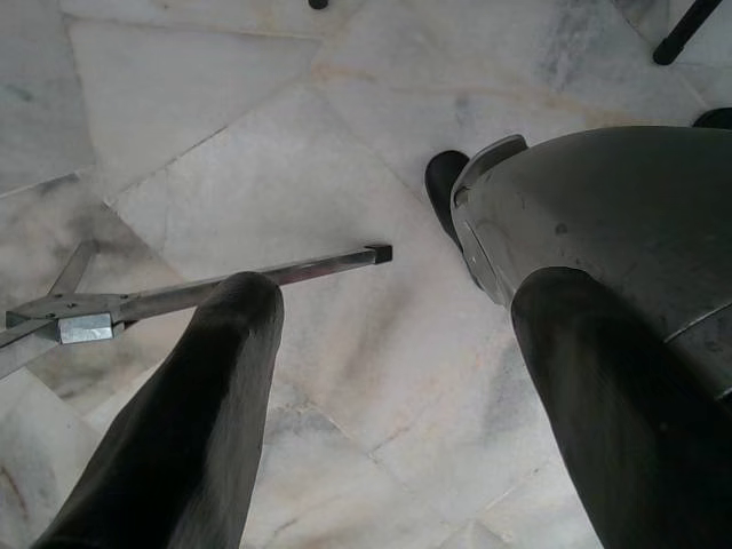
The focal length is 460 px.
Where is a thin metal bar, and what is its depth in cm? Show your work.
Pixel: (21, 343)
Opposite edges: (13, 327), (32, 359)
Size in the image = sqrt((32 - 13)**2 + (359 - 327)**2) = 37 px
True size ~ 2.5 cm
Depth = focal length * true size / size in the image = 460 * 2.5 / 37 = 31.1 cm
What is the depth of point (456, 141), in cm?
57.6
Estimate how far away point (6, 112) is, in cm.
62.0
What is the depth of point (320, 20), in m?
0.56
